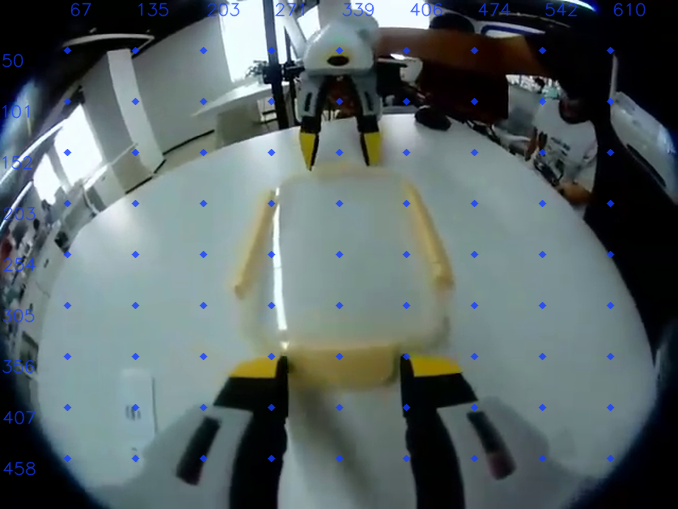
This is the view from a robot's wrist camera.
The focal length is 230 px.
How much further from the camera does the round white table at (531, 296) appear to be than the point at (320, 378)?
about 2.2 cm
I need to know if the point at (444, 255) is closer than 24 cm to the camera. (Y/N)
Y
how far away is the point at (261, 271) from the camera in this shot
about 17.6 cm
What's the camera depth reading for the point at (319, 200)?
about 23.1 cm
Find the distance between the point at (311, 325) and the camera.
about 14.4 cm
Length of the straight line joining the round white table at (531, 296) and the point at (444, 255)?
about 9.1 cm
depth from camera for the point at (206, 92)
about 281.6 cm
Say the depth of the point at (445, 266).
about 15.8 cm
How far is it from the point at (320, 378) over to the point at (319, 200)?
about 17.3 cm
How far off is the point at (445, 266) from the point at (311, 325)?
about 10.7 cm
